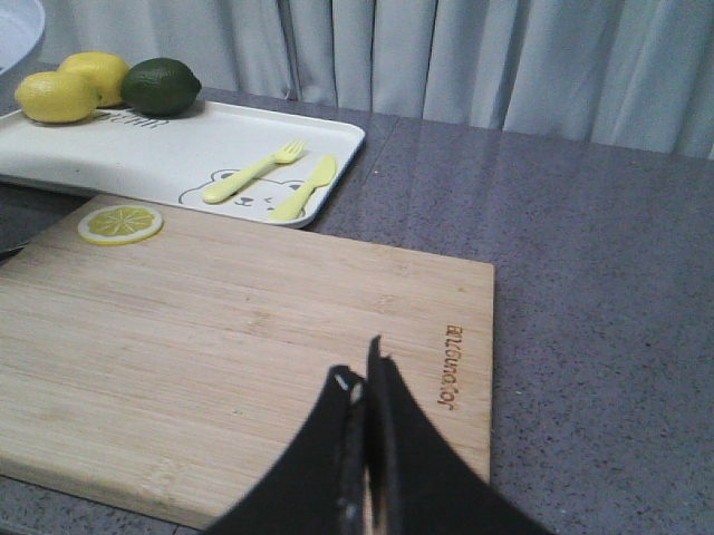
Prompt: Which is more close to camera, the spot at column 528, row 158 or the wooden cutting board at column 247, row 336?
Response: wooden cutting board at column 247, row 336

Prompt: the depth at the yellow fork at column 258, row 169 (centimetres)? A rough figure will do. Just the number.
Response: 54

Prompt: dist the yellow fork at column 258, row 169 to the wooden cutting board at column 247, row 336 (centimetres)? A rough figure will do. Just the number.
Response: 25

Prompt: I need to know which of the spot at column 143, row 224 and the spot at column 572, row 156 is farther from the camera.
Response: spot at column 572, row 156

